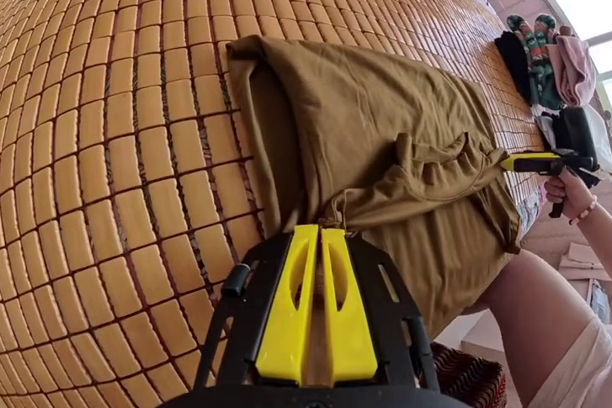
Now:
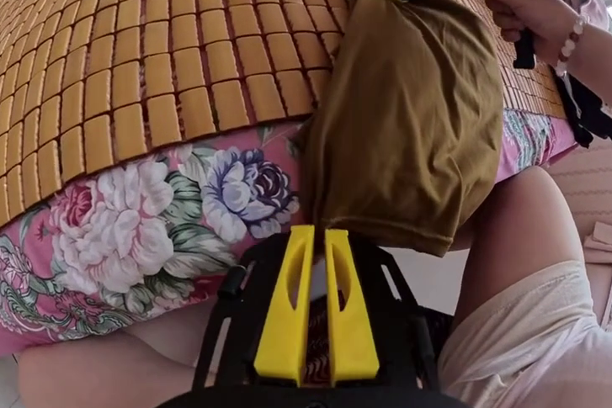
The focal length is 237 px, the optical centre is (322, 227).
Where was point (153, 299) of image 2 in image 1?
hidden
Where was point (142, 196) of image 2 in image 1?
hidden
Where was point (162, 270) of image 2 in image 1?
hidden
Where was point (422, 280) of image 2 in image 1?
hidden
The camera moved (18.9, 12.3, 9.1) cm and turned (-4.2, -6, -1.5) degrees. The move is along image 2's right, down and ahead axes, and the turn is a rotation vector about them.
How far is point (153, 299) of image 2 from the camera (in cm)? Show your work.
Match in image 1: hidden, so can't triangulate
Depth ~ 15.5 cm
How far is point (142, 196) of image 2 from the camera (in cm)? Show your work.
Match in image 1: hidden, so can't triangulate
Depth ~ 13.1 cm
